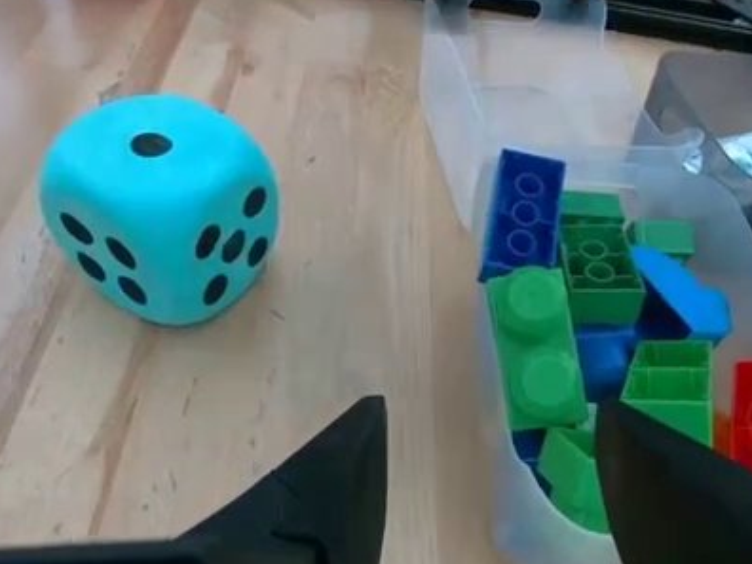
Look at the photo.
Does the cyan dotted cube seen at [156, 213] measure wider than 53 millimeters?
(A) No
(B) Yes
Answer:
(B)
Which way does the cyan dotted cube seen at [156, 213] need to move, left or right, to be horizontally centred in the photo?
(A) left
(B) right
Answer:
(B)
